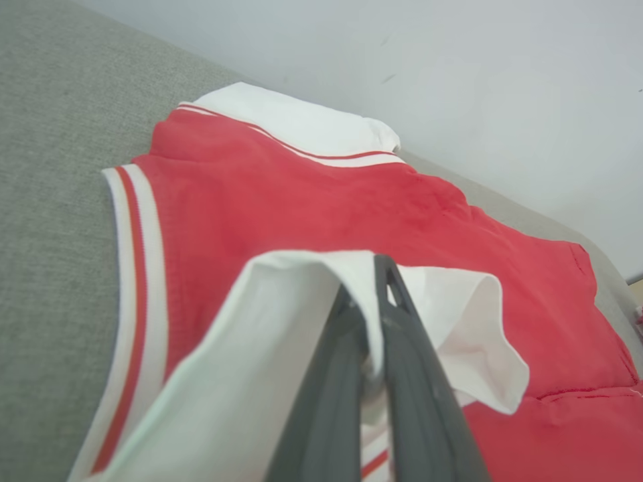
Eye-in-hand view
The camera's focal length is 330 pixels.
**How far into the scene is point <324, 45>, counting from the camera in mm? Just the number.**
404

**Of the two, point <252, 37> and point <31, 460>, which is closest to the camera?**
point <31, 460>

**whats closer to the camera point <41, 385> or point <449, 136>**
point <41, 385>

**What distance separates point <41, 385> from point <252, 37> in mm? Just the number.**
404

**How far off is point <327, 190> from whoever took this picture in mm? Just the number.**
211

